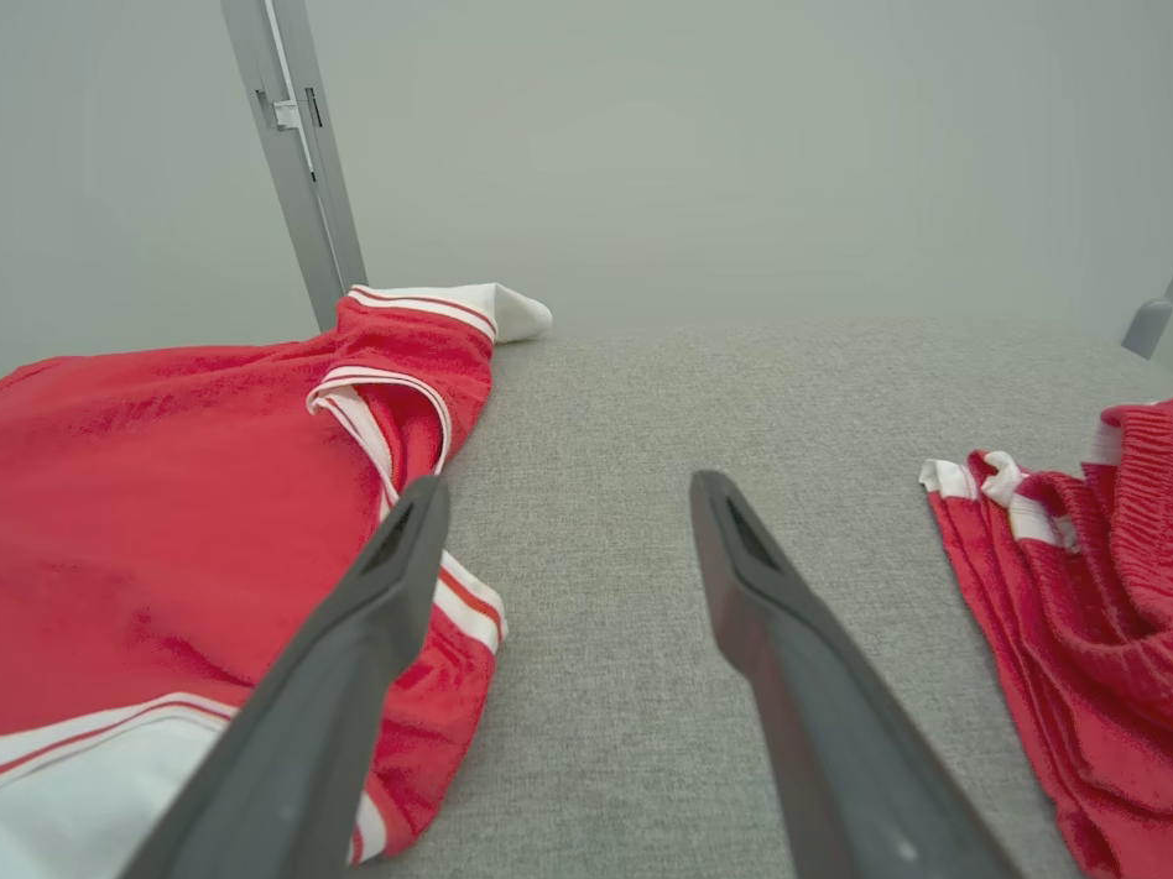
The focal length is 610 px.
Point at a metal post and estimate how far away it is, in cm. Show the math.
Position in the image: (293, 148)
Edges: (268, 165), (336, 146)
Span in pixels = √((336 - 268)² + (165 - 146)²) = 71 px
Real span ≈ 7.6 cm
Depth = focal length · real span / span in pixels = 610 · 7.6 / 71 = 65.3 cm
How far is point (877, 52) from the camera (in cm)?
57.0
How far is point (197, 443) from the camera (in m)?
0.302
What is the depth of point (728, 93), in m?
0.592
